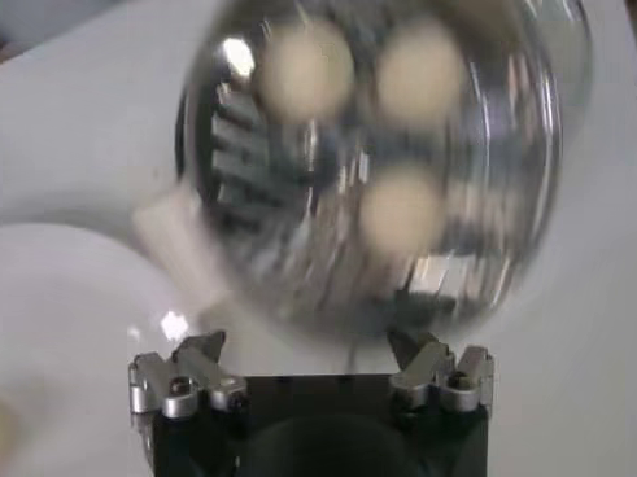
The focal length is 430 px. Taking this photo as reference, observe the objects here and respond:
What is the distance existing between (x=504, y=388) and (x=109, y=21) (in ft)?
2.08

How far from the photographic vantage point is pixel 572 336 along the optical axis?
611 millimetres

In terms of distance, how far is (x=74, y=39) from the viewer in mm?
408

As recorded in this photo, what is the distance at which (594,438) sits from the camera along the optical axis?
0.62 metres

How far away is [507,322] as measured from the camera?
0.60 m

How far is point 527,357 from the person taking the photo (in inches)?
23.24

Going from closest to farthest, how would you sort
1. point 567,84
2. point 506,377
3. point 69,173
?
point 69,173 < point 506,377 < point 567,84

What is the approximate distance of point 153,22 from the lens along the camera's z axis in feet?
1.42

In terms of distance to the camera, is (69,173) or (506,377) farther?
(506,377)

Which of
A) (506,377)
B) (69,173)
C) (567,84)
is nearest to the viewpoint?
(69,173)

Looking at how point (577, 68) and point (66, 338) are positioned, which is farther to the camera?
point (577, 68)

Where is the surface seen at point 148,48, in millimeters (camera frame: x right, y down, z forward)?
(-175, -195, 434)

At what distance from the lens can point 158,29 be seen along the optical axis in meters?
0.44

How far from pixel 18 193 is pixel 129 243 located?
11.1 cm

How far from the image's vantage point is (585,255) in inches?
25.50

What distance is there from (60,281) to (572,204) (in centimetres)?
67.4

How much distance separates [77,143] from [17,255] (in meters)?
0.12

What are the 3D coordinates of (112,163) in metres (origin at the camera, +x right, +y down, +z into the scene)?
(-0.211, -0.076, 0.428)

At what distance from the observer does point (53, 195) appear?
0.41 metres

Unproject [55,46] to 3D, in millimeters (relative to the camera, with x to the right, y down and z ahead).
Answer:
(-255, -186, 403)

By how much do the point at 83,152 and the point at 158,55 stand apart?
126 millimetres

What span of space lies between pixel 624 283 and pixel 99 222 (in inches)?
27.67

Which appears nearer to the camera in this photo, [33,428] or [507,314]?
[33,428]
